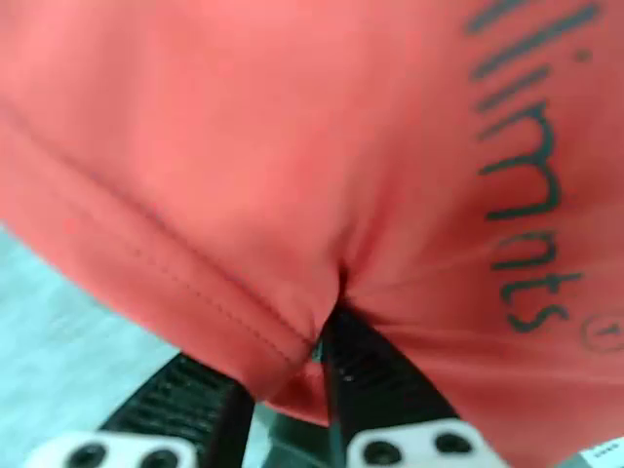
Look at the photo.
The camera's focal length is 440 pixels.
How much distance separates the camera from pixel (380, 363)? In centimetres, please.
9.7 cm
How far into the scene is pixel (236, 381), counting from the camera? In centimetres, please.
9.7 cm
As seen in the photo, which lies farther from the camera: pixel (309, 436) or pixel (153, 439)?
pixel (309, 436)
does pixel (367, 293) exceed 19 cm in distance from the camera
no
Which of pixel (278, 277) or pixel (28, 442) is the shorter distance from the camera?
pixel (278, 277)
